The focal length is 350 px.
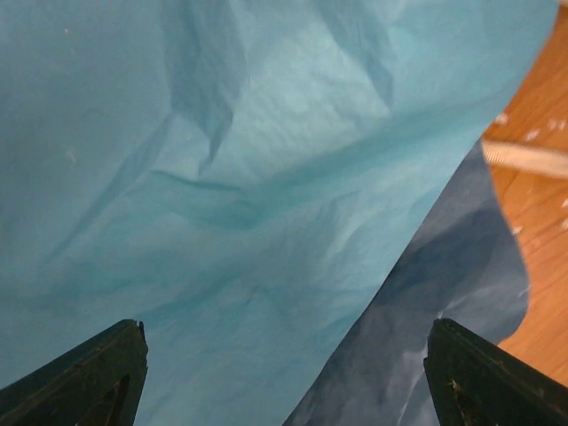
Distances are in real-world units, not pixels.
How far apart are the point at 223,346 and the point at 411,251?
0.09 meters

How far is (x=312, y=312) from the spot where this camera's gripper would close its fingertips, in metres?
0.06

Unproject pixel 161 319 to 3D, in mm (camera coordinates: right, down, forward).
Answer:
(-53, 46, 153)

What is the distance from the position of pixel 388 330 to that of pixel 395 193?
0.06 m

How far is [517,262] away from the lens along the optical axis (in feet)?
0.43

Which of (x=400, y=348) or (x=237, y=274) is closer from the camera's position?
(x=400, y=348)

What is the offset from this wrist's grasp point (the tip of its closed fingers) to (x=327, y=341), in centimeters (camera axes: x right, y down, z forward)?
(1.9, 1.9, 5.2)

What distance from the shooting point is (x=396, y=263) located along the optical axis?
145mm

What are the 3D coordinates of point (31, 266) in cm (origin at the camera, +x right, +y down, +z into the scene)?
(-11.0, 2.3, 15.1)

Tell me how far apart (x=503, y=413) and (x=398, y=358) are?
0.07 m

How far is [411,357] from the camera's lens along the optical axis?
0.425 feet

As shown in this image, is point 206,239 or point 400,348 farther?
point 206,239

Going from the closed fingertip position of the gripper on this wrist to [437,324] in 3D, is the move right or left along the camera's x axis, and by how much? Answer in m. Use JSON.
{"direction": "right", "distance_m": 0.039}

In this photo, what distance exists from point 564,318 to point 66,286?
8.87 inches

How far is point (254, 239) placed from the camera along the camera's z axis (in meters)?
0.15

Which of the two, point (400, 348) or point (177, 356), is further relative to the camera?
point (177, 356)

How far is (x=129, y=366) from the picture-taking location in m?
0.08

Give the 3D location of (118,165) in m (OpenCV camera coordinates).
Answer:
(-0.071, -0.021, 0.150)

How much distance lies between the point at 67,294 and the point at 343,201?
5.06 inches

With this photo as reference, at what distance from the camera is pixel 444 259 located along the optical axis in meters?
0.14

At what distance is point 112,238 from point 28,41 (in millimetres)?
92

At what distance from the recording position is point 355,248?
0.15 m

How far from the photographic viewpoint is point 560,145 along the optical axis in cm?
15.7

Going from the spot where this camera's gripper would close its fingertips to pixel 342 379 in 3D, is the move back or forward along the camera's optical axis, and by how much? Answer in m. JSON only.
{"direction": "forward", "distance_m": 0.043}

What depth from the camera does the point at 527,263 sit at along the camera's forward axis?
157 millimetres
